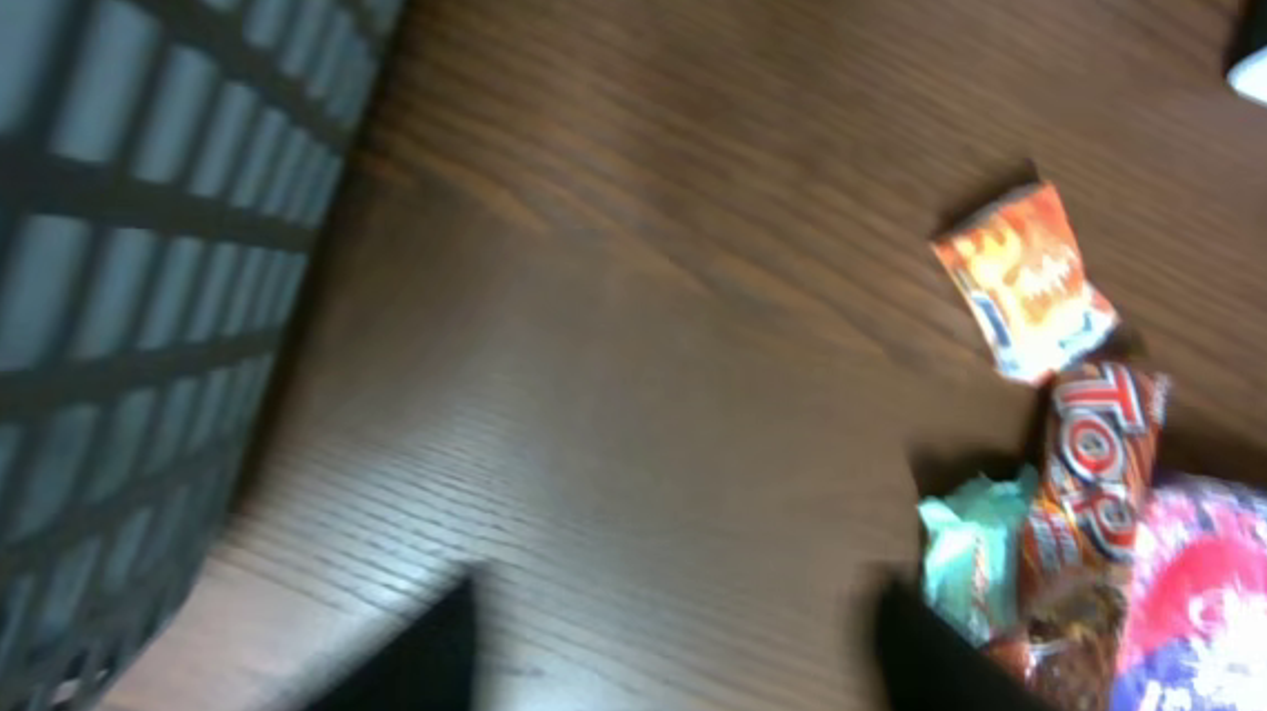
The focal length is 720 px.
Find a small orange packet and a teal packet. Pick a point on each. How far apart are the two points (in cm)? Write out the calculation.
Small orange packet: at (1048, 318), depth ≈ 31.0 cm
Teal packet: at (972, 518), depth ≈ 30.5 cm
Offset across the image ≈ 9.2 cm
Depth offset = 31.0 − 30.5 = 0.5 cm
Straight-line distance = √(offset across the image² + depth offset²) = √(9.2² + 0.5²) = 9.2 cm
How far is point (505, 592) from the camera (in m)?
0.317
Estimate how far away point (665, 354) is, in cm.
32.2
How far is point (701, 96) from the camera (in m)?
0.320
